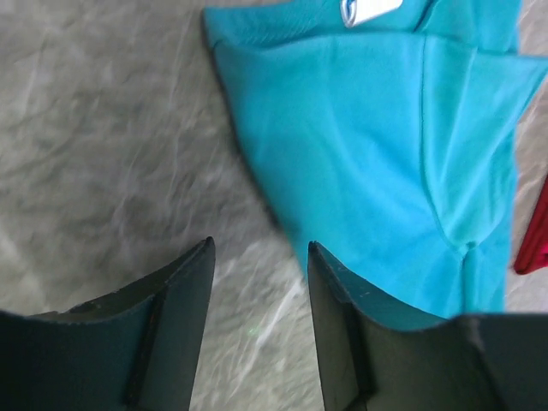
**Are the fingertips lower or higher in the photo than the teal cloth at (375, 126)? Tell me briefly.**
In the photo, the fingertips appear lower than the teal cloth at (375, 126).

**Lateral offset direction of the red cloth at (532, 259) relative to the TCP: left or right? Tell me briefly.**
Right, that's it.

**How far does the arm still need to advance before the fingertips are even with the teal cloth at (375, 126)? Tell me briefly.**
Estimated 2.5 inches.

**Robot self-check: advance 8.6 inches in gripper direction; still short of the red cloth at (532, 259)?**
No.

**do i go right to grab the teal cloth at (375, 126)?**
Yes.

